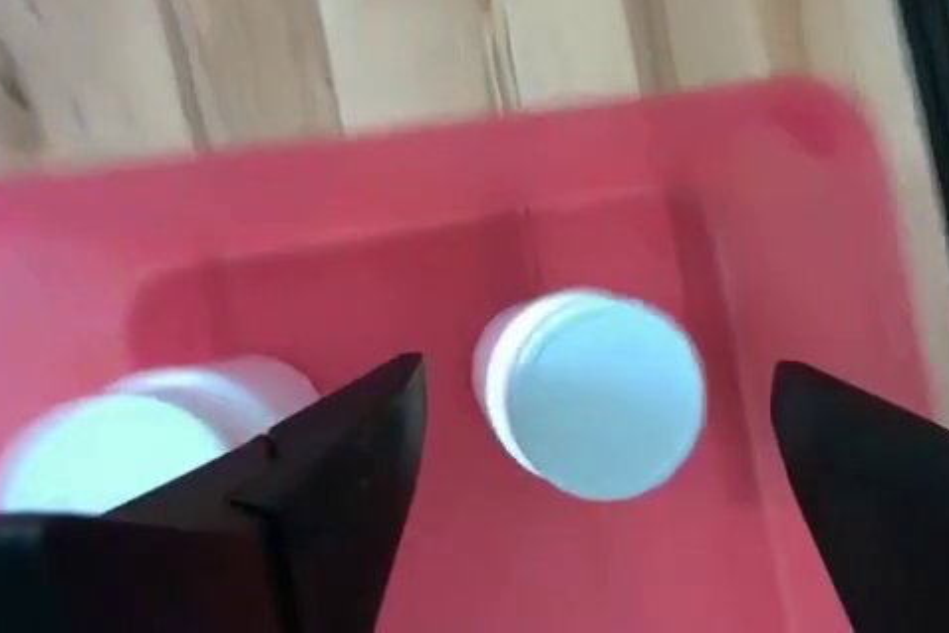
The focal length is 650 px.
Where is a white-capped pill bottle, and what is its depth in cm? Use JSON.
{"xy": [592, 391], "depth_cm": 11.3}
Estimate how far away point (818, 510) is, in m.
0.092
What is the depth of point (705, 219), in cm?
19.5
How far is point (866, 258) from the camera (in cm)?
13.7
